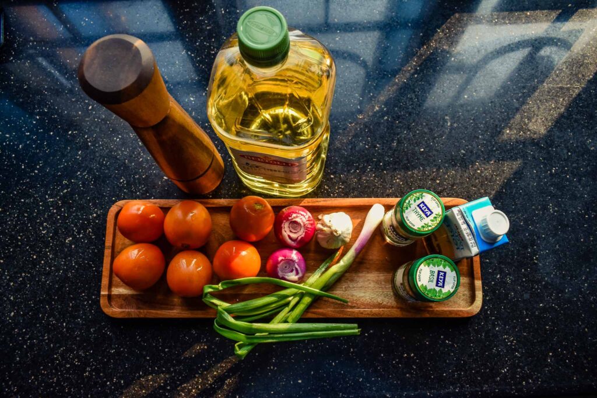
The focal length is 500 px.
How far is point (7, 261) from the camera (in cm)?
65.8
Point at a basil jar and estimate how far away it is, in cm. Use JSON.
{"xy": [427, 279], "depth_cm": 55.5}
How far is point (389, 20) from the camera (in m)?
0.71
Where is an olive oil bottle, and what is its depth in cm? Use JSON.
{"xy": [273, 103], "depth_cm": 54.3}
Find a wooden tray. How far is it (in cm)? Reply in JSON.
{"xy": [348, 287], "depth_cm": 61.7}
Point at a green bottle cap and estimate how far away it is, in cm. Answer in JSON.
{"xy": [263, 36], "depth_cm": 42.8}
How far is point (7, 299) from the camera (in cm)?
64.9
